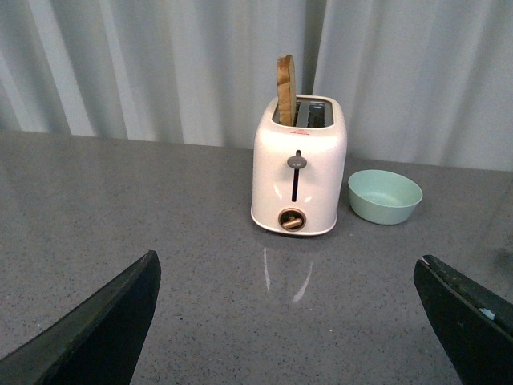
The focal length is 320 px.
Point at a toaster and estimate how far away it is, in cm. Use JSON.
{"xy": [298, 158], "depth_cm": 39.0}
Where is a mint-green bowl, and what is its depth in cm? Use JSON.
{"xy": [383, 196], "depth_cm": 58.5}
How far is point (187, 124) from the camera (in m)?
0.764
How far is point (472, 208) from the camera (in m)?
0.564
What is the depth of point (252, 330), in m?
0.349
